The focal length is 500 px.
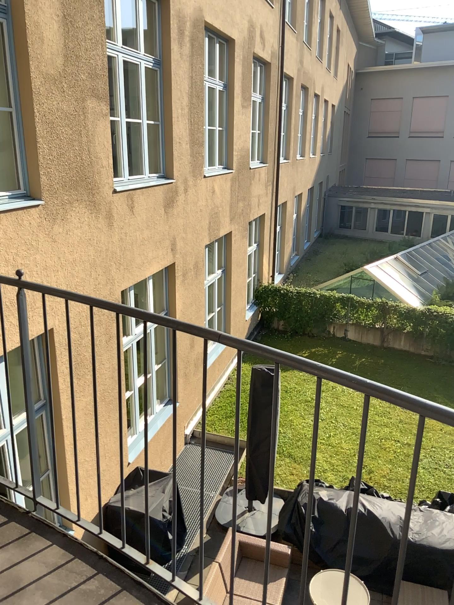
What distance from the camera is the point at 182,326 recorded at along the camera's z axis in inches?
60.2

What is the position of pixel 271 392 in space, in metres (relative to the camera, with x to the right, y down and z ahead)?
(0.12, 0.25, 1.35)

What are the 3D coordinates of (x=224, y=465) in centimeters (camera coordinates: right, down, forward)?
(-1, 49, 150)

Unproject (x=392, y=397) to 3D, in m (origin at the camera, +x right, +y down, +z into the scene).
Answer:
(0.34, 0.20, 1.02)

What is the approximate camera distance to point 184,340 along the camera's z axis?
1511 millimetres

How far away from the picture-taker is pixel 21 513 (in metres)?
2.14

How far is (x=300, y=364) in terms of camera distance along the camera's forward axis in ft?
3.96

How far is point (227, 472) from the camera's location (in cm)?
150

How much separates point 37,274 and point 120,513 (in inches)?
139

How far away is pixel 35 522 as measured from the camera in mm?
2088

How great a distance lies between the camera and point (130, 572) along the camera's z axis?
1.85 metres

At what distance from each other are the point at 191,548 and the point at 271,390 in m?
0.70

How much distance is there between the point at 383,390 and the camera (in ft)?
3.48

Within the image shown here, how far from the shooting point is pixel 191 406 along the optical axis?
153 centimetres
